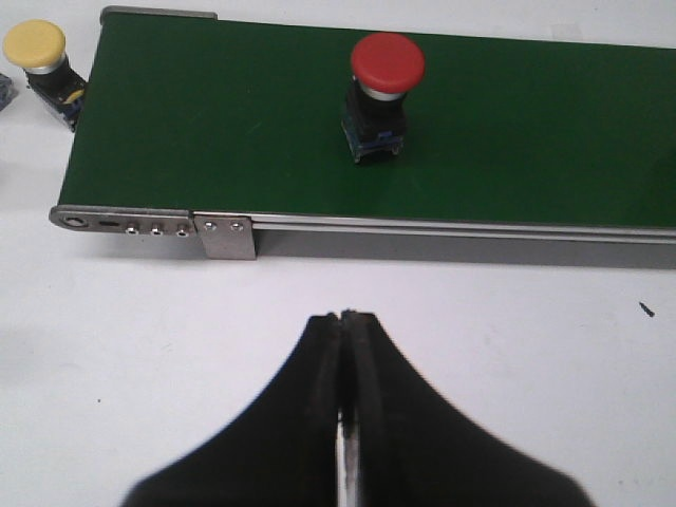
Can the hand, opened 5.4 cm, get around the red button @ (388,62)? Yes.
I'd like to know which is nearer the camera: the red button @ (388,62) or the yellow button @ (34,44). The red button.
